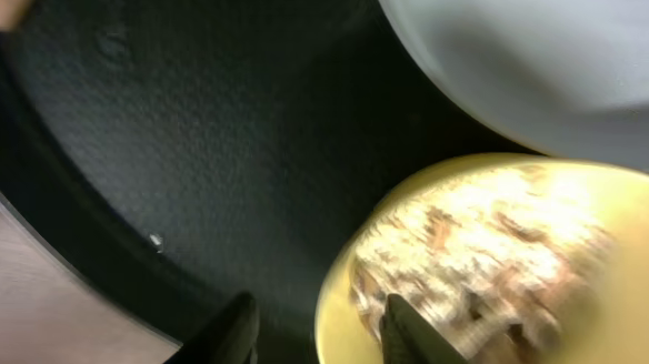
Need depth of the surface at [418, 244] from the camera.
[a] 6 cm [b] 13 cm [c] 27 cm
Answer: b
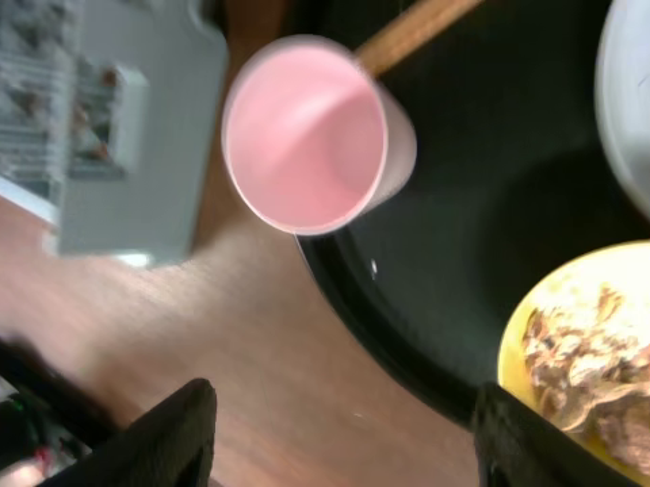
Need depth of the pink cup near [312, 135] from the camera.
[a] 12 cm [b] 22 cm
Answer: b
